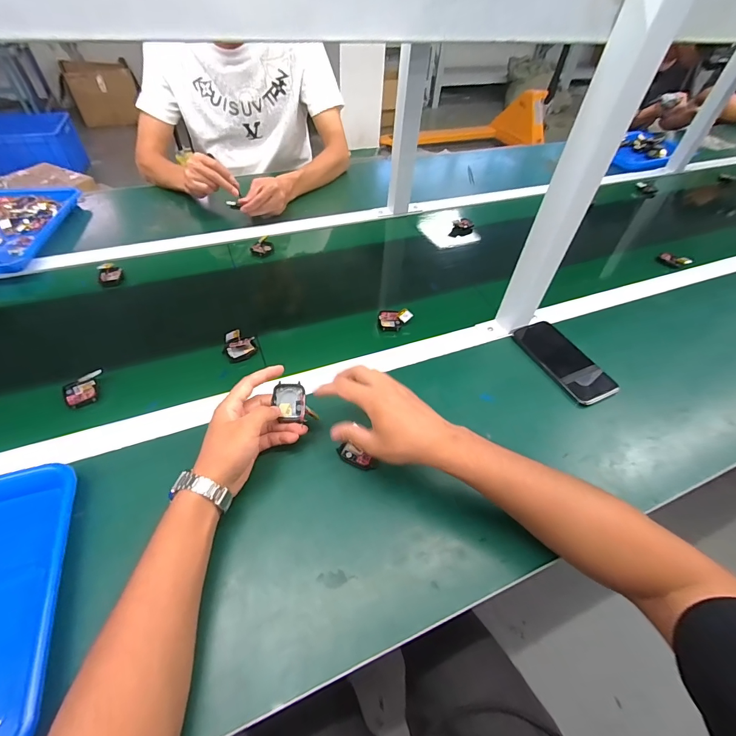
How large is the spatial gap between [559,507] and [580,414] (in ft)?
0.69

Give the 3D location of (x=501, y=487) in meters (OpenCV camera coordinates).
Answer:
(0.127, 0.113, 0.347)

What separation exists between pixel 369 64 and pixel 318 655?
260.4 cm

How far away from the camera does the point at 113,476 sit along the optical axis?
430 millimetres

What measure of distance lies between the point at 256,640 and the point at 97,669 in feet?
0.39

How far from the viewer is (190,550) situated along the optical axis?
31.5 centimetres

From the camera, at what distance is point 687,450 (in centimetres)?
46.9

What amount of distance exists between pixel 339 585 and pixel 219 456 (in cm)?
17.2

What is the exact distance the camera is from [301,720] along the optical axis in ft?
1.70

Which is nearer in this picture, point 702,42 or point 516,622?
point 516,622

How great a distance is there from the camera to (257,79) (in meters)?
0.85

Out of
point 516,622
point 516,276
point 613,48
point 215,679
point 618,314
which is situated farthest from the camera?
point 516,622

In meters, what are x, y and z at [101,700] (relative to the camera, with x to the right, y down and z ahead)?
(-0.176, 0.219, 0.241)

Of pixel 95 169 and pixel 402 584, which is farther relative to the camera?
pixel 95 169

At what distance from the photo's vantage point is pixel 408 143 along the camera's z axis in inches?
29.29

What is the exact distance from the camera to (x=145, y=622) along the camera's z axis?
0.892 ft

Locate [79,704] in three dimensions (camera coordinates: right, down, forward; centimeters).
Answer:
(-19.3, 22.4, 24.3)

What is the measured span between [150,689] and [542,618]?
939mm

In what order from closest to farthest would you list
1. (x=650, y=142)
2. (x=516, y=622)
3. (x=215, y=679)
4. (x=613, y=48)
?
1. (x=215, y=679)
2. (x=613, y=48)
3. (x=516, y=622)
4. (x=650, y=142)

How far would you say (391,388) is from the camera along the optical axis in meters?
0.39

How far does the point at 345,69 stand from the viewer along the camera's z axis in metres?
2.12

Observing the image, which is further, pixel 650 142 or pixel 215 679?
pixel 650 142

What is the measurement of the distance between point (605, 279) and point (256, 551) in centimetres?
141.0
